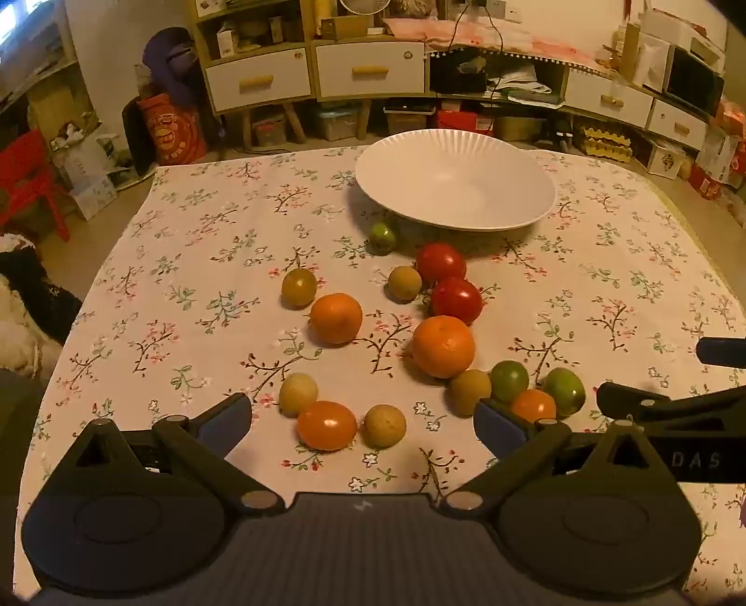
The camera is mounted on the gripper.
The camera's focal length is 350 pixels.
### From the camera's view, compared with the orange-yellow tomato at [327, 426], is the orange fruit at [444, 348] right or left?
Right.

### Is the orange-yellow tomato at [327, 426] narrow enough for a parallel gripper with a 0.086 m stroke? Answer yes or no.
Yes.

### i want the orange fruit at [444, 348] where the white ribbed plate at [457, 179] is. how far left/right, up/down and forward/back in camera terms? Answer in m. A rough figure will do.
Right: 0.06 m, then up: 0.18 m, then forward: 0.16 m.

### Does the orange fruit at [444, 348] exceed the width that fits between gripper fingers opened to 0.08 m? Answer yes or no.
No.

